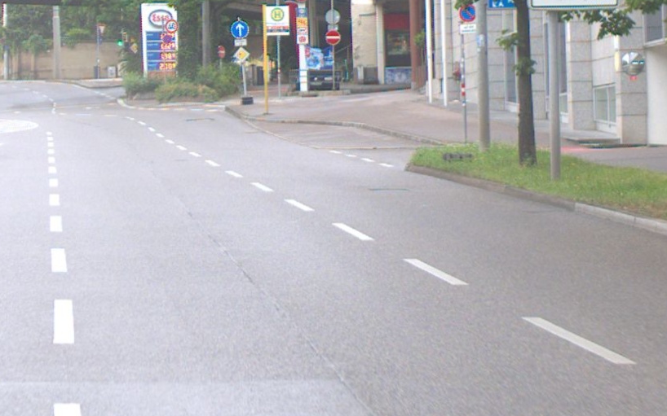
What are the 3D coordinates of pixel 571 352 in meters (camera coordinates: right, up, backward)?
(1.35, -0.82, -16.08)

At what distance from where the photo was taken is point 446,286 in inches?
840

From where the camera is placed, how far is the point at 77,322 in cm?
1759

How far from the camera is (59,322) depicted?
17.6 metres

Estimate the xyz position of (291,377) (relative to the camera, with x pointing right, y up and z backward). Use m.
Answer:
(-0.22, -0.87, -14.46)

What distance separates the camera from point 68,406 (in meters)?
13.1

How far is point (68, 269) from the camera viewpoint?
22.6 metres

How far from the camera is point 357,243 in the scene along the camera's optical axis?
26.7m

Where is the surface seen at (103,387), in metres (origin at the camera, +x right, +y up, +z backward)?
(-1.16, -0.90, -14.05)

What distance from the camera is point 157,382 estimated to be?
14.2m

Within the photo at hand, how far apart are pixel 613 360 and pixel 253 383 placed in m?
2.28

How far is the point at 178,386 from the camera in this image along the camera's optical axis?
46.2ft

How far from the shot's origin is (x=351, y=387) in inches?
555
